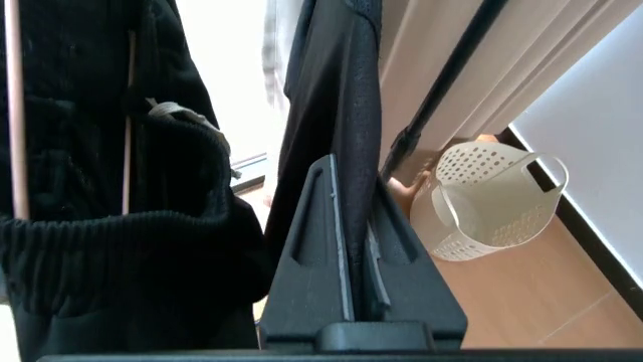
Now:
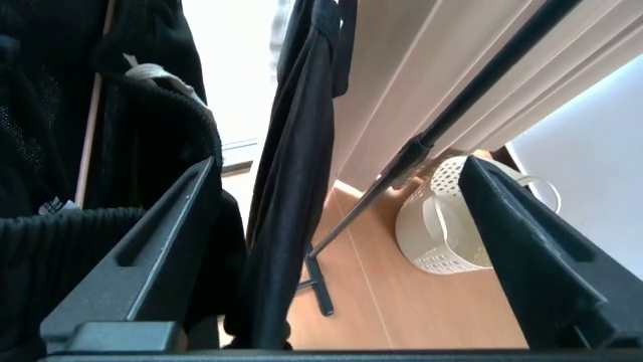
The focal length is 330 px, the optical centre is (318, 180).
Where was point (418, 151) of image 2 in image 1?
[406, 143]
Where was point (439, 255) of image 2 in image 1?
[455, 242]
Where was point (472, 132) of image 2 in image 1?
[473, 119]
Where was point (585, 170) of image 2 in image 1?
[591, 139]
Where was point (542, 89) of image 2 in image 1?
[530, 68]
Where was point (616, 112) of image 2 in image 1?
[612, 78]
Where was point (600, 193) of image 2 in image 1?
[610, 160]
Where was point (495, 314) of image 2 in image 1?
[522, 294]
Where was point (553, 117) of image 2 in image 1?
[551, 91]
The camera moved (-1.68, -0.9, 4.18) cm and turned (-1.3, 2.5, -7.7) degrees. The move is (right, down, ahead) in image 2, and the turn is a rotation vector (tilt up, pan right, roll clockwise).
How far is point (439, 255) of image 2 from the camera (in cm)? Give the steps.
Match in image 1: (455, 242)
Lens distortion: small
With the camera's turn undone = (455, 242) rotated by (1.3, -2.5, 7.7) degrees = (429, 250)
Shift in x = 429 - 439 = -10 px
Pixels from centre = 429 - 318 = 111 px
Depth = (focal length × move right - pixels from centre × move ahead) / shift = (330 × (-1.68) - 111 × 4.18) / (-10) = (-554.4 - 463.98) / (-10) = -1018.38 / (-10) = 101.8 cm
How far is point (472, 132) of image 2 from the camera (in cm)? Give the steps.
Match in image 1: (473, 119)
Lens distortion: small
With the camera's turn undone = (473, 119) rotated by (1.3, -2.5, 7.7) degrees = (463, 133)
Shift in x = 463 - 472 = -9 px, too small to triangulate
Estimated depth ≈ 104.1 cm
